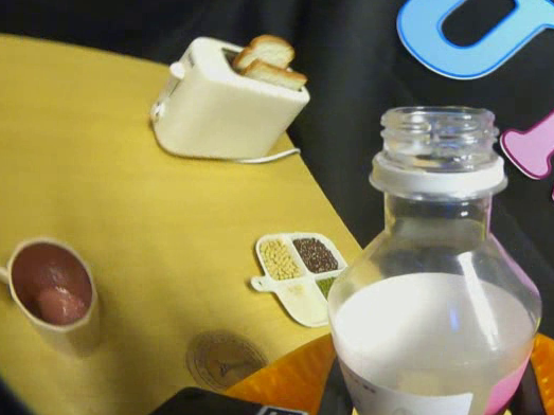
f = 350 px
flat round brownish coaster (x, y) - (224,359)
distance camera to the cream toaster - 47.6 cm
